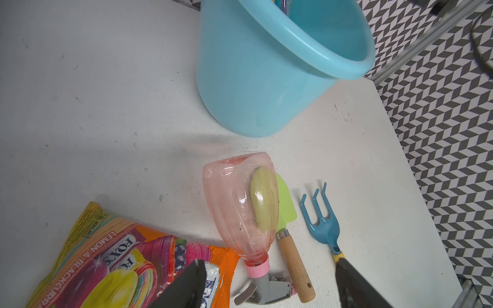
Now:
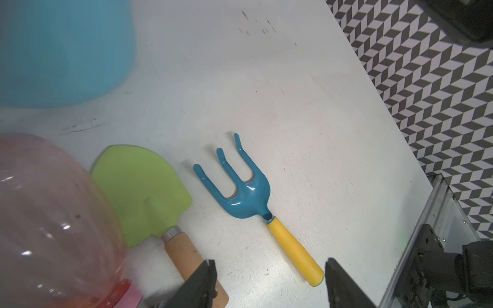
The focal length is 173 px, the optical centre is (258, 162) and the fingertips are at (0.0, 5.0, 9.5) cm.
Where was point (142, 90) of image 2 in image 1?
[279, 138]
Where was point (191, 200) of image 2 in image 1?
[296, 216]
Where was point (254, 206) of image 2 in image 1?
[326, 237]
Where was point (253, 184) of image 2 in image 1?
[328, 221]
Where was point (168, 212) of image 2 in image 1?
[282, 218]
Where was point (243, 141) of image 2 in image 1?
[326, 189]
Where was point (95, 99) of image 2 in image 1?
[259, 138]
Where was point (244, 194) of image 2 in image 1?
[322, 226]
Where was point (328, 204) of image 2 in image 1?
[374, 261]
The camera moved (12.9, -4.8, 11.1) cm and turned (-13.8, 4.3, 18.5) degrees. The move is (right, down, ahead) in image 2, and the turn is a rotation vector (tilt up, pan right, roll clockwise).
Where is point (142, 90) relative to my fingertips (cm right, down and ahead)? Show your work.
Match in image 1: (279, 138)
Lens distortion: small
Without the rotation = (279, 138) rotated by (13.8, -4.3, -18.5) degrees = (251, 90)
Disparity in x = 251 − 142 = 109 px
Pixels from centre = 251 − 258 = -7 px
Depth = (focal length × move right − pixels from centre × move ahead) ÷ disparity = (173 × 12.9 − (-7) × 11.1) ÷ 109 = (2231.7 − (-77.7)) ÷ 109 = 2309.4 ÷ 109 = 21.2 cm
Right of the camera ≈ -14.3 cm
Down from the camera ≈ -8.3 cm
Offset = (right, down, depth) − fingertips = (-14.3, -8.3, 21.2) − (0.0, 5.0, 9.5) = (-14.3, -13.3, 11.7) cm
Between the fingers? no
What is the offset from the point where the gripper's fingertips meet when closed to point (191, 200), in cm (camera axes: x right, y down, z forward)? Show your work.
Match in image 1: (296, 216)
Lens distortion: small
Without the rotation = (296, 216) rotated by (13.8, -4.3, -18.5) degrees = (289, 161)
Disparity in x = 289 − 191 = 98 px
Pixels from centre = 289 − 258 = 31 px
Depth = (focal length × move right − pixels from centre × move ahead) ÷ disparity = (173 × 12.9 − 31 × 11.1) ÷ 98 = (2231.7 − 344.1) ÷ 98 = 1887.6 ÷ 98 = 19.3 cm
Right of the camera ≈ -7.5 cm
Down from the camera ≈ 3.9 cm
Offset = (right, down, depth) − fingertips = (-7.5, 3.9, 19.3) − (0.0, 5.0, 9.5) = (-7.5, -1.1, 9.8) cm
Between the fingers? no
